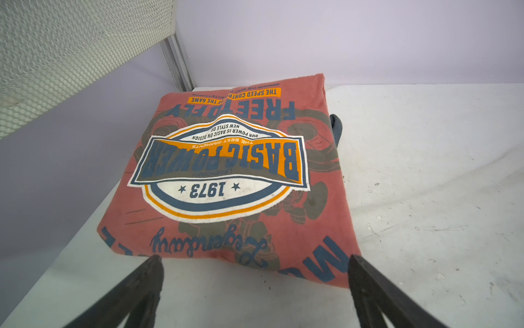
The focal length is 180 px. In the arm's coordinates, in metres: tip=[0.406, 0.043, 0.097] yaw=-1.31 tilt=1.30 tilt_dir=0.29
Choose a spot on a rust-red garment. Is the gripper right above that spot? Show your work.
Rust-red garment: at (226, 170)
Where the gripper would land: (267, 307)
Gap right in the image ≈ -0.029 m
Gap up in the image ≈ 0.086 m
Image right, in the arm's axes = (cos(yaw), sin(yaw)) = (cos(-1.31), sin(-1.31)) = (0.258, -0.966)
Image up, in the arm's axes = (-sin(yaw), cos(yaw)) = (0.966, 0.258)
Move = gap right * image right + gap up * image up = -0.029 * (0.258, -0.966) + 0.086 * (0.966, 0.258) = (0.076, 0.050) m
New position = tip + move = (0.406, 0.043) + (0.076, 0.050) = (0.482, 0.093) m
Length of the move = sqrt(0.076^2 + 0.050^2) = 0.091 m
Lined up (within 0.02 m)? 0.091 >= 0.02, so no
